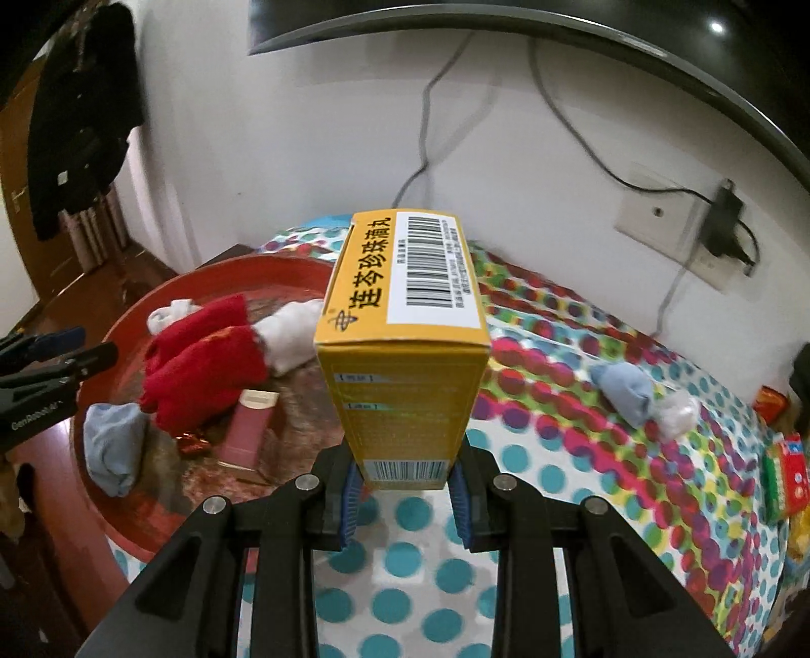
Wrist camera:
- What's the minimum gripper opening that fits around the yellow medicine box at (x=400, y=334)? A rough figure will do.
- Roughly 30 mm.
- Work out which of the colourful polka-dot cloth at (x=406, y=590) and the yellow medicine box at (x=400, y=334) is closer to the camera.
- The yellow medicine box.
